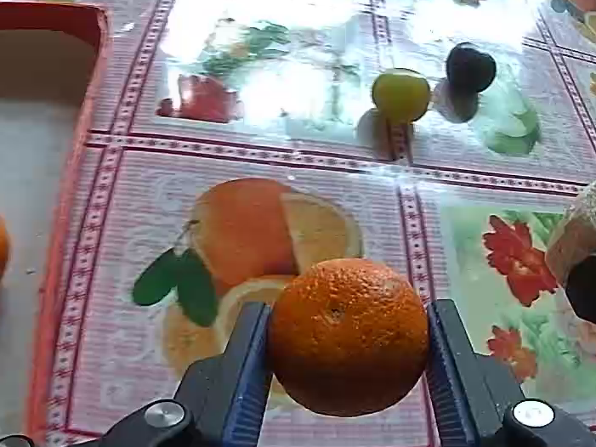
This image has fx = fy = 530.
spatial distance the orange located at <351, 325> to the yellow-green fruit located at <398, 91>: 15.0cm
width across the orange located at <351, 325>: 3.3cm
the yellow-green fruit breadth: 2.7cm
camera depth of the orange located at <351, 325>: 10.2cm
